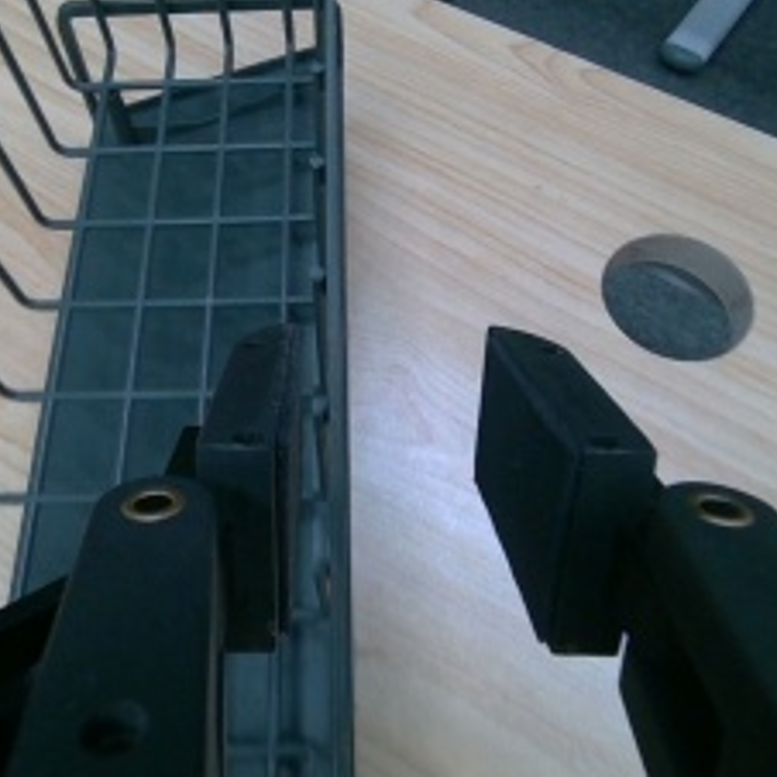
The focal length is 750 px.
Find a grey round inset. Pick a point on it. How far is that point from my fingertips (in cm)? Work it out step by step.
Where the fingertips would meet: pixel (391, 407), depth ≈ 11.2 cm
Grey round inset: pixel (675, 287), depth ≈ 26.7 cm
Forward = object depth − fingertip depth = 26.7 − 11.2 = 15.5 cm
Right of the fingertips ≈ 11.4 cm
Down from the fingertips ≈ -3.4 cm
Straight-line distance = √(forward² + right² + down²) = √(15.5² + 11.4² + (-3.4)²) = 19.5 cm
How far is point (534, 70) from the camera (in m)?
0.30
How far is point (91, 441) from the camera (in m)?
0.21
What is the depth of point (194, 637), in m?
0.06
